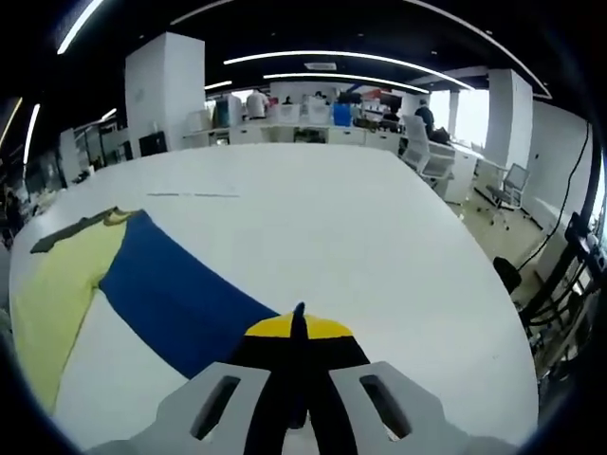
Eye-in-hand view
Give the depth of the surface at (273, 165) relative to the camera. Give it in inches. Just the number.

22.0

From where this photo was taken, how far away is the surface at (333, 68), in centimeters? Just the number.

461.7

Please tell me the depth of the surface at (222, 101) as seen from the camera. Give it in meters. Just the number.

1.962

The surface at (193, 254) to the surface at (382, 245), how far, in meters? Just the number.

0.245

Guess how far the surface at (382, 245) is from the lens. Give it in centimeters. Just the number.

24.5

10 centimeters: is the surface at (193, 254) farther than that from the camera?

Yes.

